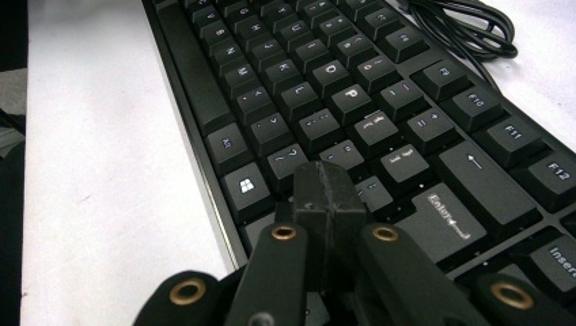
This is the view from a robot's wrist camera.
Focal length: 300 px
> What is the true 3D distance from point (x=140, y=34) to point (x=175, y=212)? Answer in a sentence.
Measured point to point, point (x=140, y=34) and point (x=175, y=212) are 150 millimeters apart.
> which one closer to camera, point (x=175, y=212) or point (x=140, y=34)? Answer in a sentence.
Of point (x=140, y=34) and point (x=175, y=212), the one nearer the lens is point (x=175, y=212).
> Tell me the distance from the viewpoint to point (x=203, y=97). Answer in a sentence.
Seen from the camera, point (x=203, y=97) lies at a depth of 148 millimeters.
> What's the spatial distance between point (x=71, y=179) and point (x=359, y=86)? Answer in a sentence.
Measured in 3D, the distance from point (x=71, y=179) to point (x=359, y=86) is 155 millimeters.
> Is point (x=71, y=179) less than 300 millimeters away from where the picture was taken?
Yes
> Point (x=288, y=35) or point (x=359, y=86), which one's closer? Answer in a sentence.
When point (x=359, y=86) and point (x=288, y=35) are compared by distance to the camera, the closer is point (x=359, y=86).
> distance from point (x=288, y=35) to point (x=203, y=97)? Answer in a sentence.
Point (x=288, y=35) and point (x=203, y=97) sit about 57 millimeters from each other.
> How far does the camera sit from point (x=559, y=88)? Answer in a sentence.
Point (x=559, y=88) appears at a camera distance of 141 millimeters.
